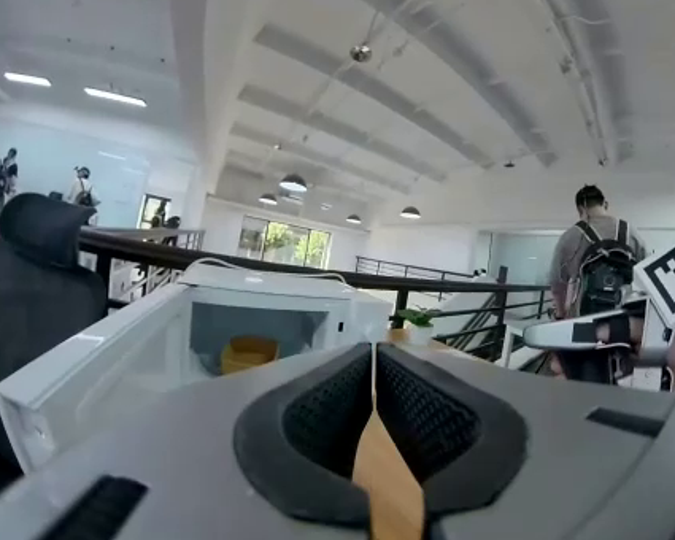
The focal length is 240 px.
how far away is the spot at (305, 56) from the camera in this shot Approximately 2566 millimeters.
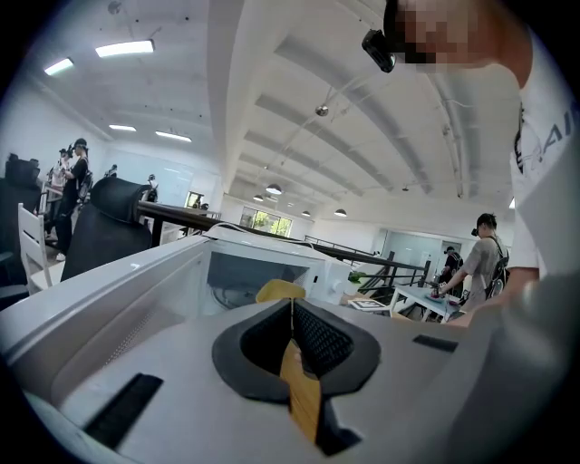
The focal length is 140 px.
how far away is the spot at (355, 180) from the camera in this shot Approximately 4971 millimeters.
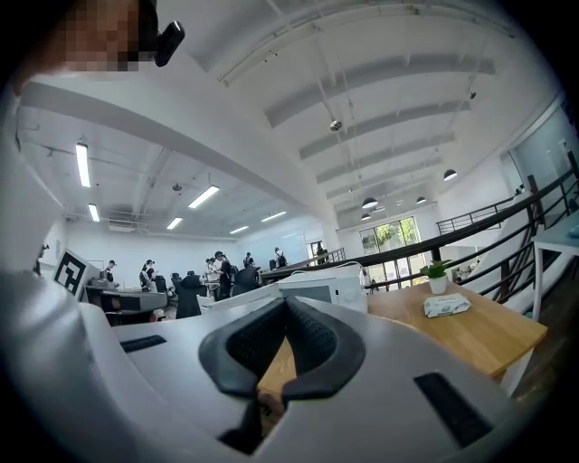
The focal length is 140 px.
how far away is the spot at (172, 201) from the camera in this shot Approximately 3852 millimeters.
